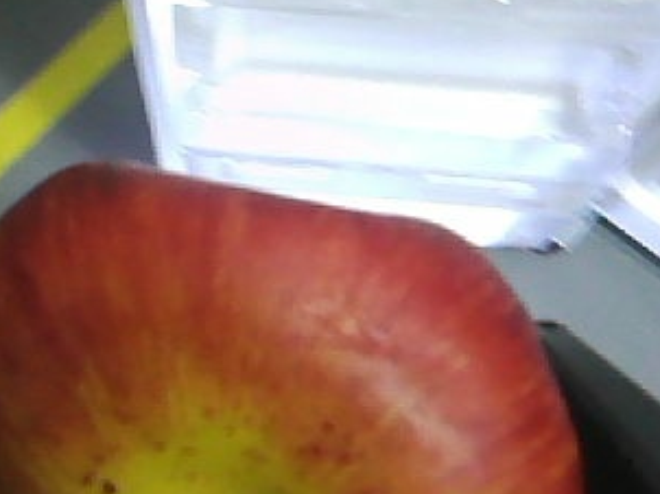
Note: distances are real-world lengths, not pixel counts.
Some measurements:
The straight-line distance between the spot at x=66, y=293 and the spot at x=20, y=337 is 5 millimeters.
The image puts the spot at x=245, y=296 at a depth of 91 millimeters.
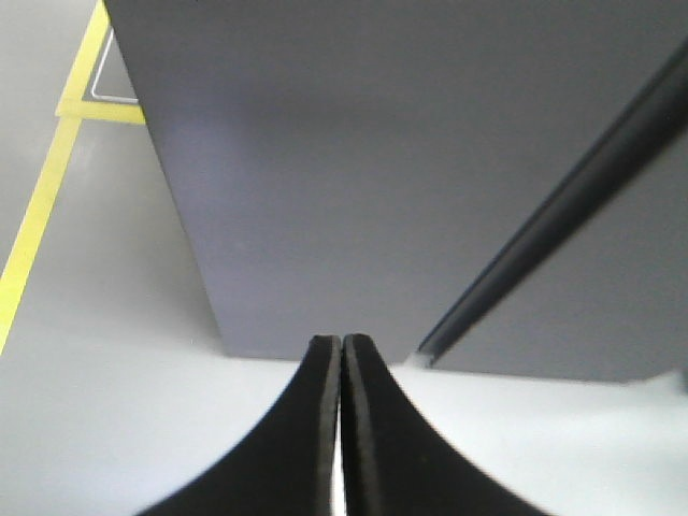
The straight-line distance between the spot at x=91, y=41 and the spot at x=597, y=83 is 1501 millimeters.
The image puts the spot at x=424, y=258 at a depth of 660 millimeters.
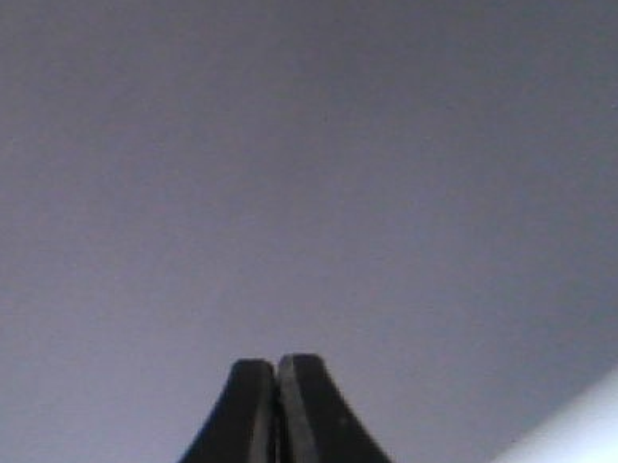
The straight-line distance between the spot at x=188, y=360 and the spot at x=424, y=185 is 93 millimeters.
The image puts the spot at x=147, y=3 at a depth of 175 millimeters.
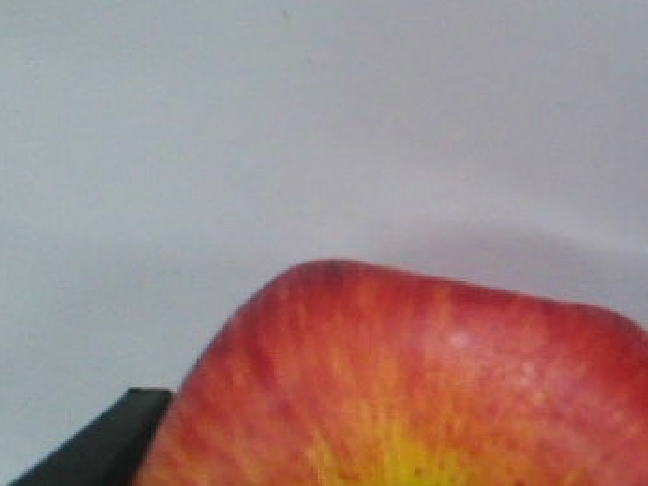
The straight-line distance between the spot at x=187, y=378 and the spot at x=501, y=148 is 60 millimeters.
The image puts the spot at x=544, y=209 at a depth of 137 millimeters.
